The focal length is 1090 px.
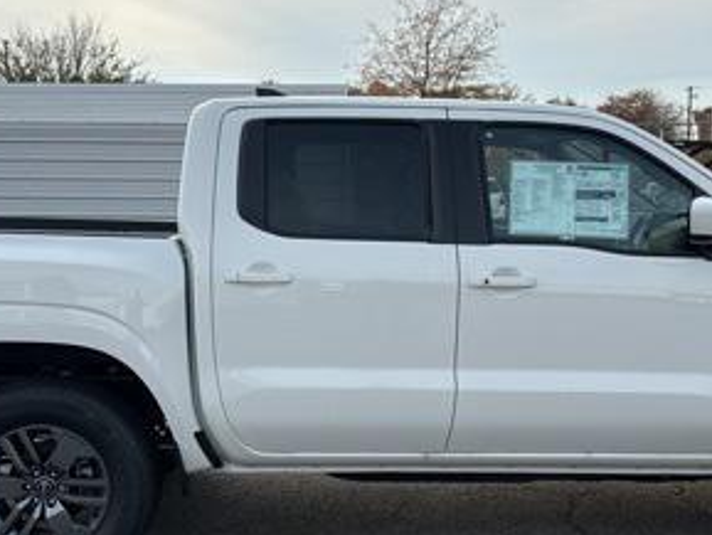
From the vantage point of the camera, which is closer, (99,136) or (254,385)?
(254,385)

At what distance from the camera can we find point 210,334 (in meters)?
4.17

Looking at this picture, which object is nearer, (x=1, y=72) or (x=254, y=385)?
(x=254, y=385)

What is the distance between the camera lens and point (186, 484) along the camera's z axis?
192 inches

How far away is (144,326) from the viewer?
415cm

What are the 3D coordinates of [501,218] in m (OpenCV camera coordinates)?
(0.57, -0.19, 4.26)

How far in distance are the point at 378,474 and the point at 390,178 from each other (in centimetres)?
119

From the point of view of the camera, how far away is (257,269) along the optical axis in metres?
4.15

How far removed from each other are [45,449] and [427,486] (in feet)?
7.01

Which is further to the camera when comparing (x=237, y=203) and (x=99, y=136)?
(x=99, y=136)

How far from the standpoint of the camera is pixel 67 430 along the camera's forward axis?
13.9ft

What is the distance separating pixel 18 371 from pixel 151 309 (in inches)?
27.3

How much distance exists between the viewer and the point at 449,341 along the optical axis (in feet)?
13.7

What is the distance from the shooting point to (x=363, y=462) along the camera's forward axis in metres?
4.29

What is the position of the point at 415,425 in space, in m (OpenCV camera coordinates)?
(0.23, 0.61, 4.19)

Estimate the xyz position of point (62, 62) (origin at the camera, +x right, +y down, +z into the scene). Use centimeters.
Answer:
(-911, -632, 3479)

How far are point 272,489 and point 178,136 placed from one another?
22.4ft

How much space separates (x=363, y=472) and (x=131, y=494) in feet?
3.00

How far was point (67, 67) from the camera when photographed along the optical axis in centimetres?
3471

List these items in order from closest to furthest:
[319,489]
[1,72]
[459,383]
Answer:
[459,383], [319,489], [1,72]

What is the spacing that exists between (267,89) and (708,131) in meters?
35.4

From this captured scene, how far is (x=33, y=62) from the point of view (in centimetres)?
3457

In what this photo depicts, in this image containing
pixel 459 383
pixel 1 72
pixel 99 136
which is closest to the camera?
pixel 459 383
